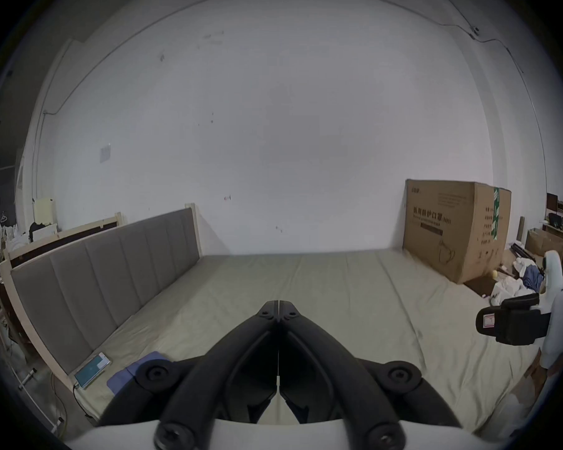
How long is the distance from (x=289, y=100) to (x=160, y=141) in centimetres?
98.7

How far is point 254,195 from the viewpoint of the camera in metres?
1.117

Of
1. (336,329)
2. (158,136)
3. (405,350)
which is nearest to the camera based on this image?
(405,350)

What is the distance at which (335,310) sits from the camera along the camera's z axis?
575mm

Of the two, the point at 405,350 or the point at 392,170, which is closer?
the point at 405,350

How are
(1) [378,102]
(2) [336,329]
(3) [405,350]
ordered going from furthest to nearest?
(1) [378,102] → (2) [336,329] → (3) [405,350]

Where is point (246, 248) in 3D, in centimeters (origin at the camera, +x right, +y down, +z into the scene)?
(-24.3, 16.3, 119.4)

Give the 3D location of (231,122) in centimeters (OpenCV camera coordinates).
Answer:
(-32.6, -68.0, 101.3)

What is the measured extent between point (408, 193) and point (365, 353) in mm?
1105

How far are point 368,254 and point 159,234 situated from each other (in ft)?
3.991

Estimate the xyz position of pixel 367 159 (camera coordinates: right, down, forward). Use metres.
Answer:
(0.566, -0.432, 1.024)

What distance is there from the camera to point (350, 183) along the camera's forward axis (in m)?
1.068

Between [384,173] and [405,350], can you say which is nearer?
[405,350]

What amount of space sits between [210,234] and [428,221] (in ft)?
4.705

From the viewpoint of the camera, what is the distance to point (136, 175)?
3.606ft

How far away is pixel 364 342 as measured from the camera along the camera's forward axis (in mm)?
405

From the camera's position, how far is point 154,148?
3.458 feet

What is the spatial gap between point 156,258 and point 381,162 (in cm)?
143.9

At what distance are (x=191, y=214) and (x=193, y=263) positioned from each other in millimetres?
330

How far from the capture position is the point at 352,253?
3.585 feet

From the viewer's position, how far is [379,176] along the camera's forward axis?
1.045 m

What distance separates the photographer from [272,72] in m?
0.916

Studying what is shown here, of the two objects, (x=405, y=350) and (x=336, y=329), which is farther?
(x=336, y=329)
